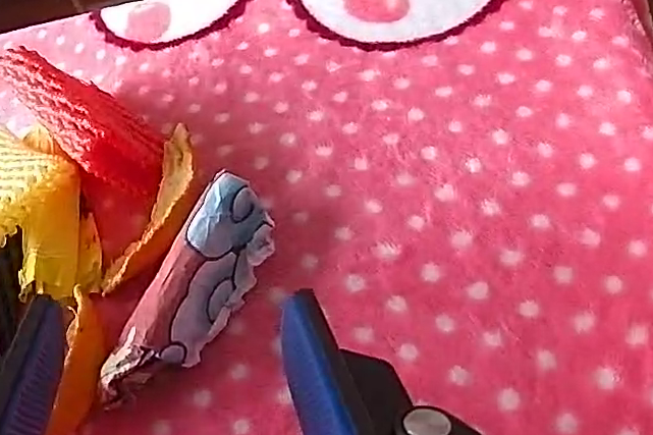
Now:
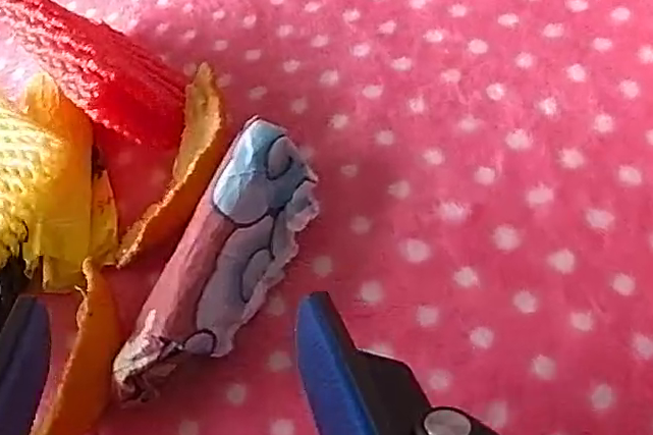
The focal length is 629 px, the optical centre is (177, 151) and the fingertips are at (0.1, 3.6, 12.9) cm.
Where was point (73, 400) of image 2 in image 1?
[65, 403]
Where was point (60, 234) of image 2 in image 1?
[53, 263]
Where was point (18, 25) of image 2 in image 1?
[20, 85]
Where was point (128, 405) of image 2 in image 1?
[110, 407]
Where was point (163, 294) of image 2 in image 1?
[143, 313]
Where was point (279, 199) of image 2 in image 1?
[242, 238]
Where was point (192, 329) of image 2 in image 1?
[167, 341]
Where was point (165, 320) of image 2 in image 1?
[145, 333]
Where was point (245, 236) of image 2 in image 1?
[212, 268]
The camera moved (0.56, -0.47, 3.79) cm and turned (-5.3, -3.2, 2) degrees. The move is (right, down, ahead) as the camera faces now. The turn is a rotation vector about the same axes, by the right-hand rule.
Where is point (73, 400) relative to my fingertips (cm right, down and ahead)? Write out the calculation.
Same point in image 1: (65, 403)
Lens distortion: large, but it has little effect on this depth
With the camera's turn undone = (65, 403) rotated by (5.3, 3.2, -2) degrees = (111, 339)
Disparity in y = 339 − 400 = -61 px
Pixels from centre = 339 − 151 = 188 px
Depth = (focal length × move down − pixels from centre × move ahead) / disparity = (629 × (-0.47) − 188 × 3.79) / (-61) = (-295.63 − 712.52) / (-61) = -1008.15 / (-61) = 16.5 cm
Right of the camera ≈ -2.9 cm
Down from the camera ≈ 7.0 cm
From the fingertips = (right, down, depth) − fingertips = (-2.9, 7.0, 16.5) − (0.1, 3.6, 12.9) = (-3.0, 3.4, 3.6) cm
If I closed now, would that point be between the fingertips? no
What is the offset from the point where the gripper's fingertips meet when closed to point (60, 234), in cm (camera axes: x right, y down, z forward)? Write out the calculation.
Same point in image 1: (53, 263)
Lens distortion: small
With the camera's turn undone = (53, 263) rotated by (5.3, 3.2, -2) degrees = (93, 207)
Disparity in x = 93 − 60 = 33 px
Pixels from centre = 93 − 177 = -84 px
Depth = (focal length × move right − pixels from centre × move ahead) / disparity = (629 × 0.56 − (-84) × 3.79) / 33 = (352.24 − (-318.36)) / 33 = 670.6 / 33 = 20.3 cm
Right of the camera = (x − centre x) × depth / focal length = (60 − 177) × 20.3 / 629 = -3.8 cm
Down from the camera = (y − centre y) × depth / focal length = (234 − 151) × 20.3 / 629 = 2.7 cm
From the fingertips = (right, down, depth) − fingertips = (-3.8, 2.7, 20.3) − (0.1, 3.6, 12.9) = (-3.9, -0.9, 7.4) cm
If I closed now, would that point be between the fingertips? no
